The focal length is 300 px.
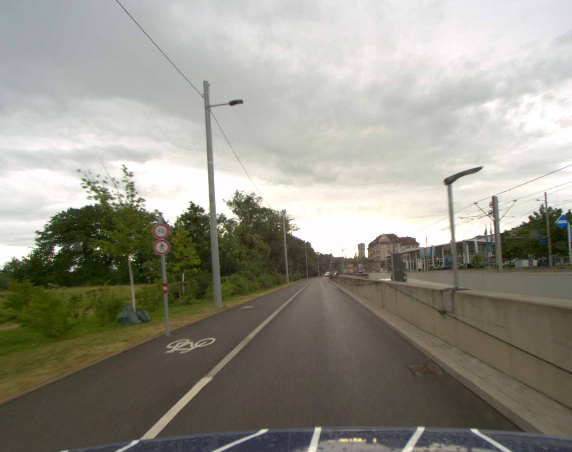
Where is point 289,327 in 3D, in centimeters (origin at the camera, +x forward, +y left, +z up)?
(938, -12, -322)

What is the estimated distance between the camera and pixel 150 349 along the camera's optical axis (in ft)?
24.0

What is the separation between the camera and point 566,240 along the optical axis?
1699 inches

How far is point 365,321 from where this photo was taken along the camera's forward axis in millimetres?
9565

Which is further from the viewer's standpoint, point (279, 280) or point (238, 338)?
point (279, 280)

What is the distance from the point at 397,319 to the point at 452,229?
4.50 meters

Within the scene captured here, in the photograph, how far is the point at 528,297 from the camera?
602 inches

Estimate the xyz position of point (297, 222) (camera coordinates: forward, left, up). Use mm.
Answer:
(80730, -3441, 540)

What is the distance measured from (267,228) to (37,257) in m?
56.1

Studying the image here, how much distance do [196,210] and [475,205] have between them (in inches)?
971

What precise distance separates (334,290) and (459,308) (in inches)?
958

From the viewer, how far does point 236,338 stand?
7.74 meters

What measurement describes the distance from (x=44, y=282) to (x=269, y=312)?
83939 mm

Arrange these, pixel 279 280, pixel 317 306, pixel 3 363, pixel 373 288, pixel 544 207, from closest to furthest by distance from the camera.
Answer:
pixel 3 363 → pixel 373 288 → pixel 317 306 → pixel 279 280 → pixel 544 207

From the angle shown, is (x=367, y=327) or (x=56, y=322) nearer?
(x=367, y=327)

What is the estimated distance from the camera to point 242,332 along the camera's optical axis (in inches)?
335

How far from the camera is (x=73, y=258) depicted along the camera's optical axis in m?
80.9

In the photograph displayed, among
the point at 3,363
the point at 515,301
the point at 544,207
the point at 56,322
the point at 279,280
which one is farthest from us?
the point at 544,207

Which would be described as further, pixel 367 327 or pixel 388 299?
pixel 388 299

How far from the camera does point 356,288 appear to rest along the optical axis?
61.0 ft

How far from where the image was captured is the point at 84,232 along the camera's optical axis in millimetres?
81352

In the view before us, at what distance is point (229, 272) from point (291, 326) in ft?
72.4

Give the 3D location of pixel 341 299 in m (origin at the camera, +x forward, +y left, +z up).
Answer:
(18.38, -3.54, -4.58)
